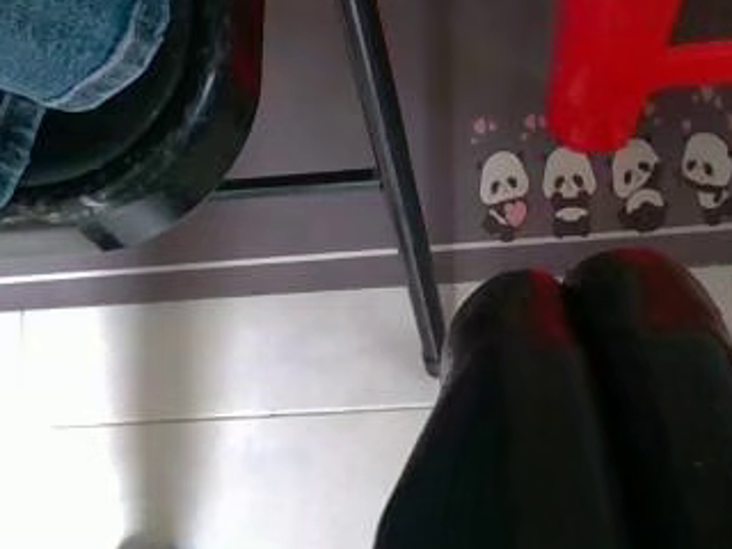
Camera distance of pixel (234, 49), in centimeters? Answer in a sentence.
Pixel (234, 49) appears at a camera distance of 30.8cm.
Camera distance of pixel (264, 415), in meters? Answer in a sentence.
The distance between the lens and pixel (264, 415) is 0.692m.
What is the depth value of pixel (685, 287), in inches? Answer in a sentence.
The depth of pixel (685, 287) is 3.3in.
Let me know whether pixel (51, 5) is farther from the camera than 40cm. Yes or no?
no
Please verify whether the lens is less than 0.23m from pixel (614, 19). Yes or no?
no
